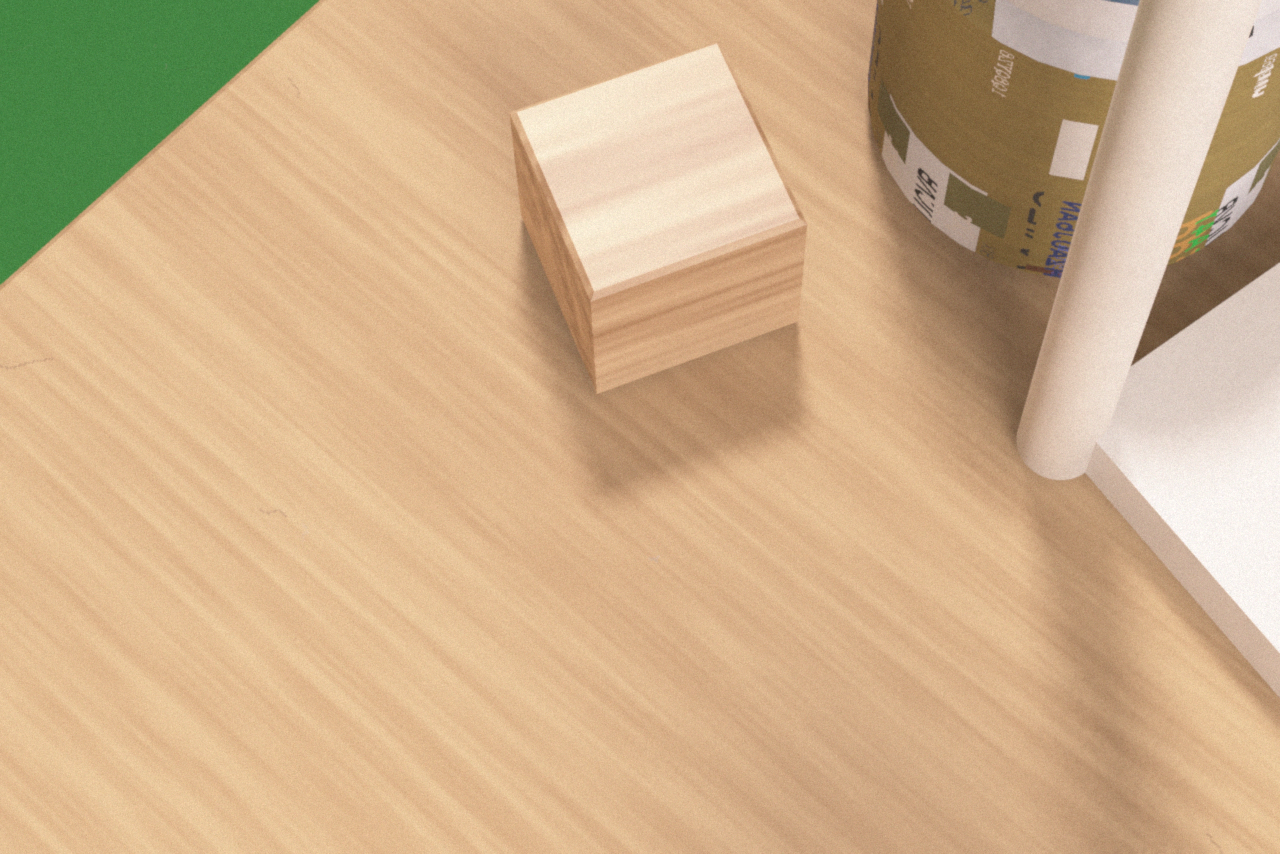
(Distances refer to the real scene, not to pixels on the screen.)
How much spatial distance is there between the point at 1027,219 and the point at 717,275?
0.060 m

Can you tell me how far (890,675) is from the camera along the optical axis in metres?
0.495

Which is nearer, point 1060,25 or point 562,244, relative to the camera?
point 1060,25

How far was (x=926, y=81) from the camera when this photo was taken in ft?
1.600

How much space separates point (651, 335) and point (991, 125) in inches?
2.93

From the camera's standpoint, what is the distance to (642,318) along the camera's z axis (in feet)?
1.625

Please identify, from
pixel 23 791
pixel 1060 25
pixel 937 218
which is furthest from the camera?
pixel 937 218

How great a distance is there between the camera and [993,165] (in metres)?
0.492

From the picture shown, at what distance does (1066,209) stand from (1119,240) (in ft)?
0.246

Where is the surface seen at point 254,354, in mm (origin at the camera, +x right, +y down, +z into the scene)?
(-75, -14, 523)

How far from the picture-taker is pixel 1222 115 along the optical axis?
0.469 metres

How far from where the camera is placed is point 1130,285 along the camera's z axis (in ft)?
1.426

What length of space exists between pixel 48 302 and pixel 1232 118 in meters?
0.229

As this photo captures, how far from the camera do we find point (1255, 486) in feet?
1.614

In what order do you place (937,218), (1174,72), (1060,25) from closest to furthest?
(1174,72)
(1060,25)
(937,218)

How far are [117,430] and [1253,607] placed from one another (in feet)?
0.707

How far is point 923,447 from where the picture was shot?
0.513m

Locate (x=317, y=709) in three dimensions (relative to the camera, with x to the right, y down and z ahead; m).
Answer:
(-0.059, 0.052, 0.494)

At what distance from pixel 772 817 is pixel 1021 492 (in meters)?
0.079

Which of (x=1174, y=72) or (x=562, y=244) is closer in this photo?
(x=1174, y=72)

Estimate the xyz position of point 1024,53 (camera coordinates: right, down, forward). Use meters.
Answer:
(0.065, -0.063, 0.456)

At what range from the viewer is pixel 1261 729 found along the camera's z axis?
0.490 meters
